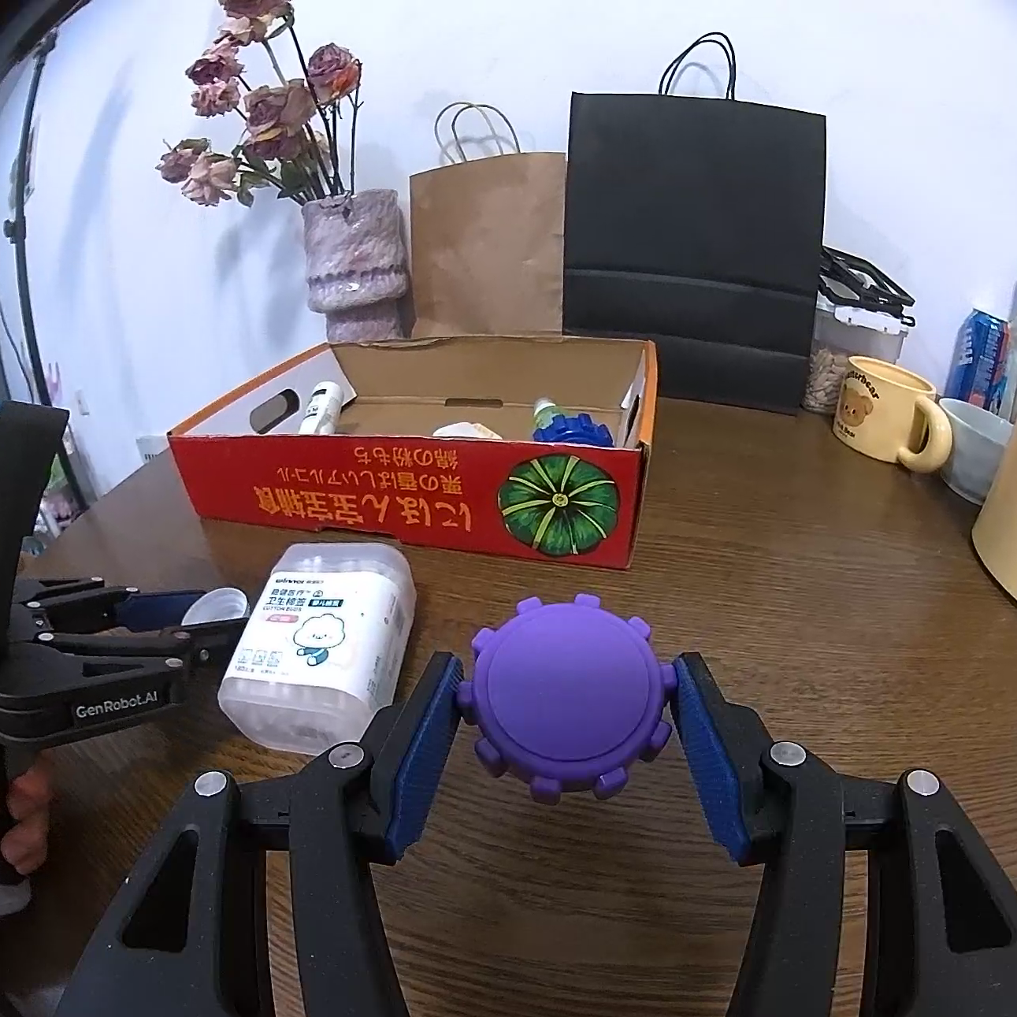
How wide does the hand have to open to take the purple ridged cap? 5.0 centimeters
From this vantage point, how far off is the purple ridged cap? 10.6 centimeters
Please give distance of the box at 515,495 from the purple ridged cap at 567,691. 13.8 centimeters
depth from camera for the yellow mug 34.8 centimeters
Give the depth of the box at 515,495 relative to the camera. 23.0 centimeters
